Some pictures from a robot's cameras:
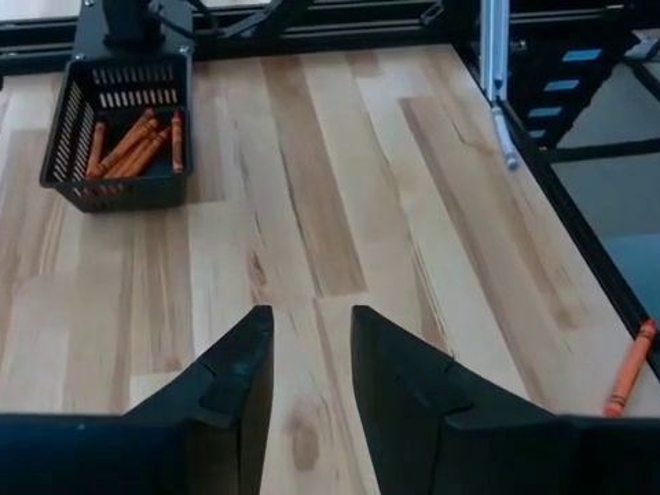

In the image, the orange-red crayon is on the right.
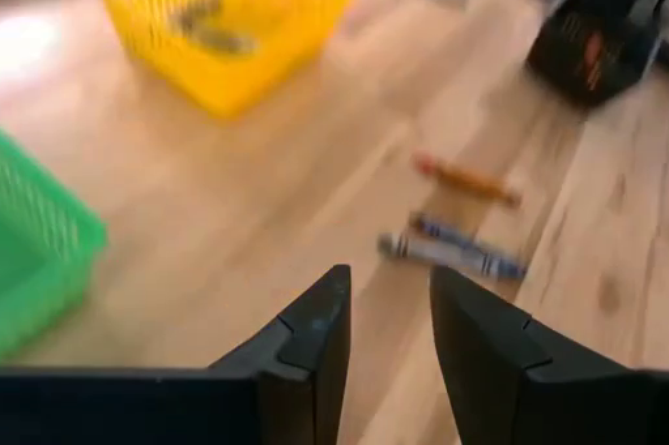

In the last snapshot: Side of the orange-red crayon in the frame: right.
